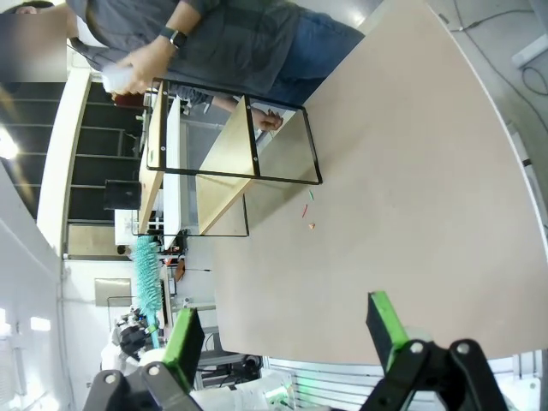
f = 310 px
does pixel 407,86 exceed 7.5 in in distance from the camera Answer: yes
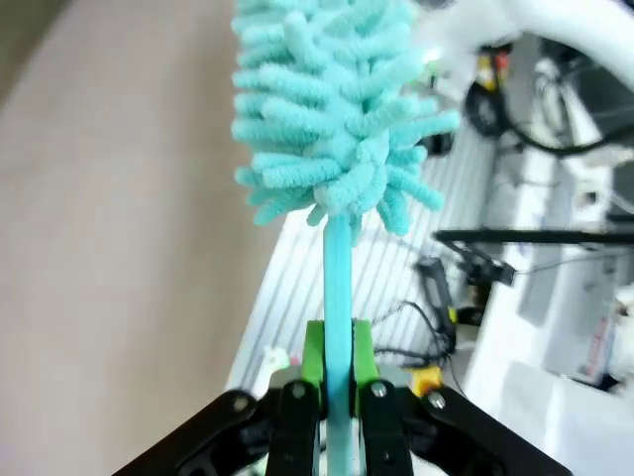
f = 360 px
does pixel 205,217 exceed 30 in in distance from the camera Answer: no
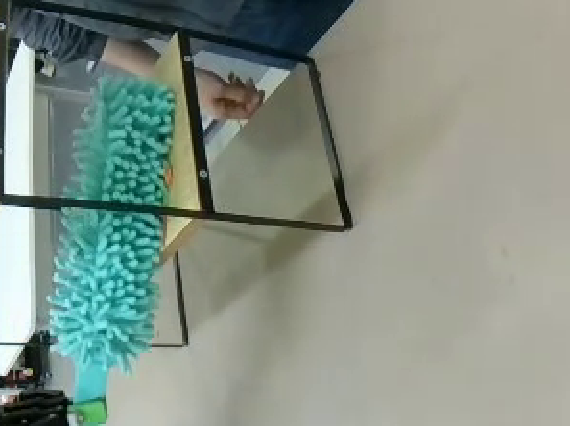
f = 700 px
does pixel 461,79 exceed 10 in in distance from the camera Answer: yes
